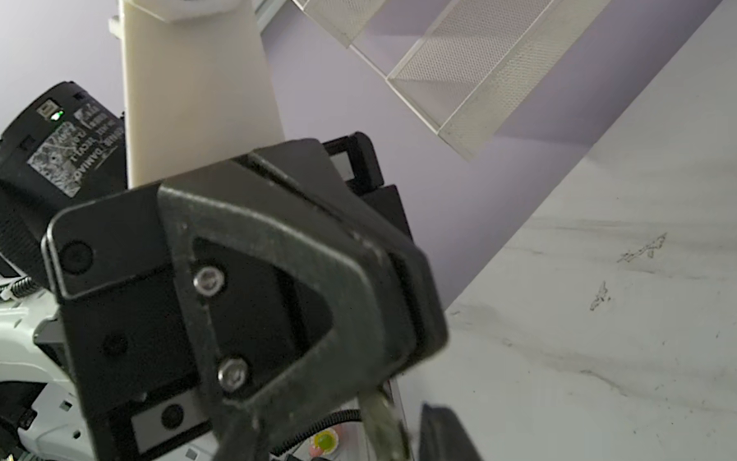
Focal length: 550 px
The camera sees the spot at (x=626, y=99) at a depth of 685 mm.
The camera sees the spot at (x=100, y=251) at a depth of 135 mm.
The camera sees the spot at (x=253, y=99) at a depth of 161 mm.
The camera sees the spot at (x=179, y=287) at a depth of 139 mm.
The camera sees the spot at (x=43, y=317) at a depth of 352 mm.
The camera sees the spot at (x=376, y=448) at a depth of 110 mm.
